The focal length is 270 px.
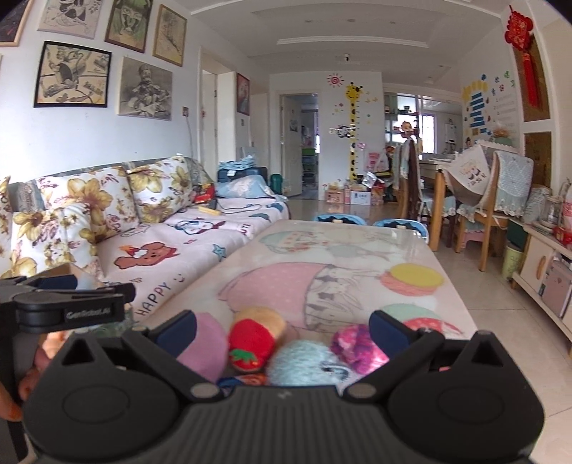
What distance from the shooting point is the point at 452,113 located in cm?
378.2

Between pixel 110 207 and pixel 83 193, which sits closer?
pixel 83 193

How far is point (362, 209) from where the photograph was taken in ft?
11.416

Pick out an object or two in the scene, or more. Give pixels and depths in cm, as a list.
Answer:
- blue ball [304, 363]: 23.9 cm
- table [357, 250]: 69.5 cm

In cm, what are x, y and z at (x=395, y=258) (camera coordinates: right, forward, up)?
(28.0, 63.2, -2.1)

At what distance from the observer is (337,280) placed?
20.74 inches

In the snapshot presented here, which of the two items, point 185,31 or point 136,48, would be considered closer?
point 136,48

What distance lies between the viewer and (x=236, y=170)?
1905 millimetres

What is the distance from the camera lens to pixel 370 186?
11.974 feet

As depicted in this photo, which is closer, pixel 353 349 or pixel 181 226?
pixel 353 349

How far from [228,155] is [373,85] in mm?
2460

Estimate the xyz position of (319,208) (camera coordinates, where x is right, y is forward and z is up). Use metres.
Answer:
(0.475, 3.596, 0.578)

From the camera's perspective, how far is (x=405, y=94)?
3.578 m

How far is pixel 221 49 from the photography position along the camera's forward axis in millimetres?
2127

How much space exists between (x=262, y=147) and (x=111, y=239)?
3108 millimetres

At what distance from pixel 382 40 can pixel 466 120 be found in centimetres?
130.8

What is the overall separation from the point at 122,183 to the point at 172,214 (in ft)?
1.274

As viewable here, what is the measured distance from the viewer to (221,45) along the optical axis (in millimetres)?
2107
